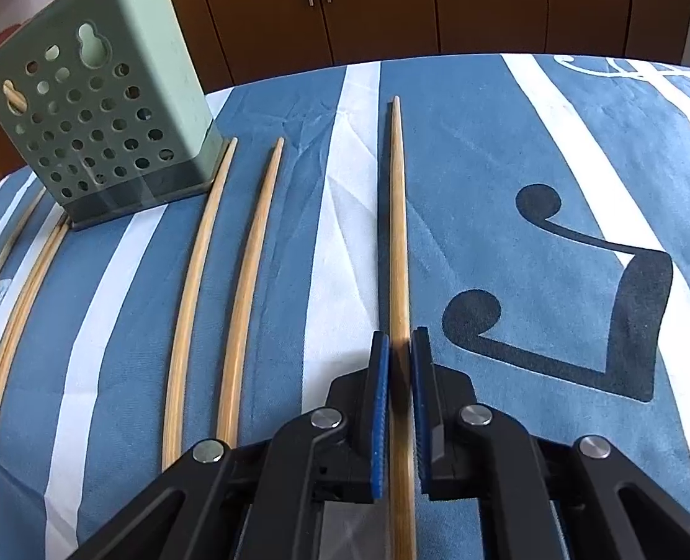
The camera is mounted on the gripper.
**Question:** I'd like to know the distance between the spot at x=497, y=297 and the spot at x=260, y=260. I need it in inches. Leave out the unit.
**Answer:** 4.0

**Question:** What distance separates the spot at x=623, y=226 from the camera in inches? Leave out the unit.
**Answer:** 5.4

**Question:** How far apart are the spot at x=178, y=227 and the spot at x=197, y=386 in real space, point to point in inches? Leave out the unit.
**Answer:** 3.8

